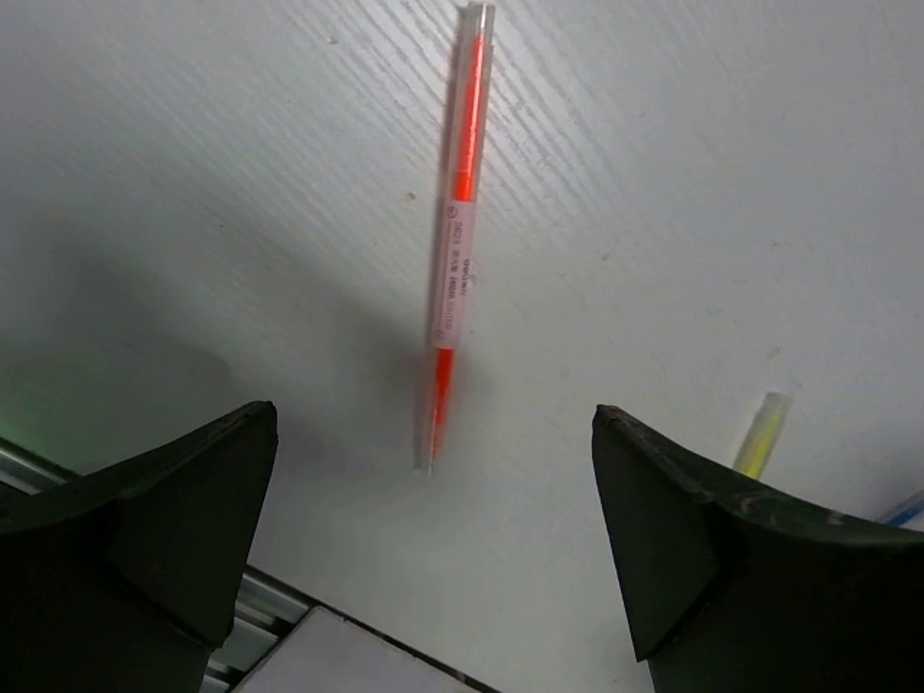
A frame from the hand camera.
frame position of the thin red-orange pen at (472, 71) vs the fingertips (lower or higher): Higher.
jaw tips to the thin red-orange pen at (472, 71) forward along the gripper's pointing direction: 8.4 cm.
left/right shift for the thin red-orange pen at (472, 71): Right: 1.1 cm.
